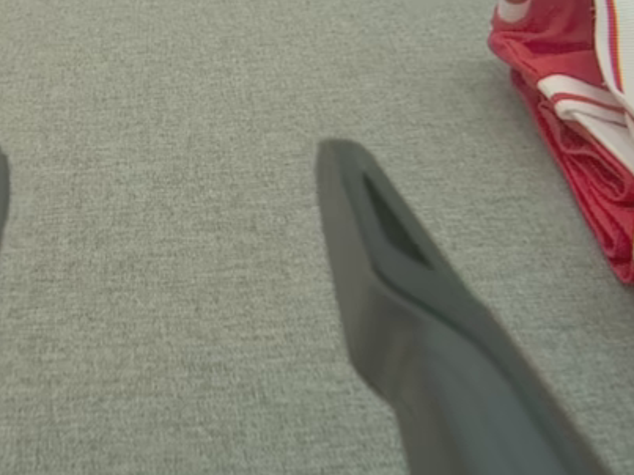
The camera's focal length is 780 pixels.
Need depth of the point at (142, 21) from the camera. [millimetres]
344 mm
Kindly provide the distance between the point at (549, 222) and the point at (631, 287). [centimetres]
2.9 cm
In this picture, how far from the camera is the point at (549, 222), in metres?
0.263 m
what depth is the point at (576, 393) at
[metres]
0.222 m
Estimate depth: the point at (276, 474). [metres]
0.199 m
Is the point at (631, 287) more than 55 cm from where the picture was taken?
No
